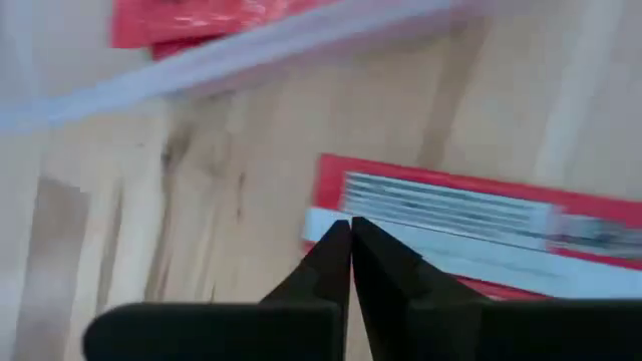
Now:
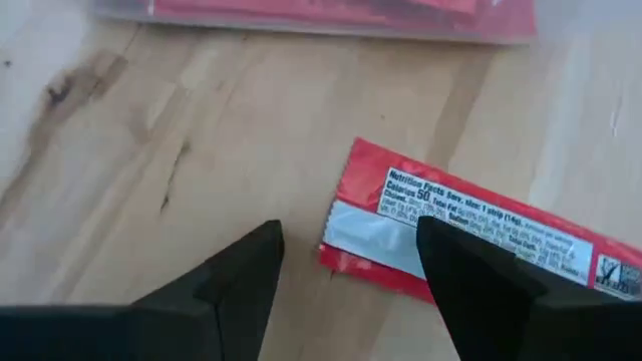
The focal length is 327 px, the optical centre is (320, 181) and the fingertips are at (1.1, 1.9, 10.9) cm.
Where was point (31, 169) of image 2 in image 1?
[168, 205]
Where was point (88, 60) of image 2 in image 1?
[173, 129]
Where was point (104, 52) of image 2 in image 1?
[180, 121]
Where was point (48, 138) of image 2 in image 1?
[170, 185]
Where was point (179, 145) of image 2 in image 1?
[237, 176]
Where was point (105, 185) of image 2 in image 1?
[205, 209]
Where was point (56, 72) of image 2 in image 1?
[162, 142]
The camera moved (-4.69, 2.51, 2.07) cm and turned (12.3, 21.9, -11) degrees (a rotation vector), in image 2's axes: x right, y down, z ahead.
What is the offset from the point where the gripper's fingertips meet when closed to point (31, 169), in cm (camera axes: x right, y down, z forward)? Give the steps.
In image 1: (168, 205)
Lens distortion: small
Without the rotation = (168, 205) rotated by (-12.3, -21.9, 11) degrees = (-50, 242)
Shift in x = -50 − 31 = -81 px
Pixels from centre = -50 − 320 = -370 px
Depth = (focal length × move right − pixels from centre × move ahead) / shift = (327 × (-4.69) − (-370) × 2.07) / (-81) = (-1533.63 − (-765.9)) / (-81) = -767.73 / (-81) = 9.5 cm
Right of the camera = (x − centre x) × depth / focal length = (31 − 320) × 9.5 / 327 = -8.4 cm
Down from the camera = (y − centre y) × depth / focal length = (169 − 181) × 9.5 / 327 = -0.3 cm
Offset = (right, down, depth) − fingertips = (-8.4, -0.3, 9.5) − (1.1, 1.9, 10.9) = (-9.5, -2.2, -1.4) cm
Between the fingers? no
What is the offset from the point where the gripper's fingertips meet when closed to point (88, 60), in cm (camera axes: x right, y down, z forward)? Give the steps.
In image 1: (173, 129)
Lens distortion: small
Without the rotation = (173, 129) rotated by (-12.3, -21.9, 11) degrees = (-1, 147)
Shift in x = -1 − 88 = -89 px
Pixels from centre = -1 − 320 = -321 px
Depth = (focal length × move right − pixels from centre × move ahead) / shift = (327 × (-4.69) − (-321) × 2.07) / (-89) = (-1533.63 − (-664.47)) / (-89) = -869.16 / (-89) = 9.8 cm
Right of the camera = (x − centre x) × depth / focal length = (88 − 320) × 9.8 / 327 = -7.0 cm
Down from the camera = (y − centre y) × depth / focal length = (60 − 181) × 9.8 / 327 = -3.6 cm
Offset = (right, down, depth) − fingertips = (-7.0, -3.6, 9.8) − (1.1, 1.9, 10.9) = (-8.1, -5.5, -1.1) cm
Between the fingers? no
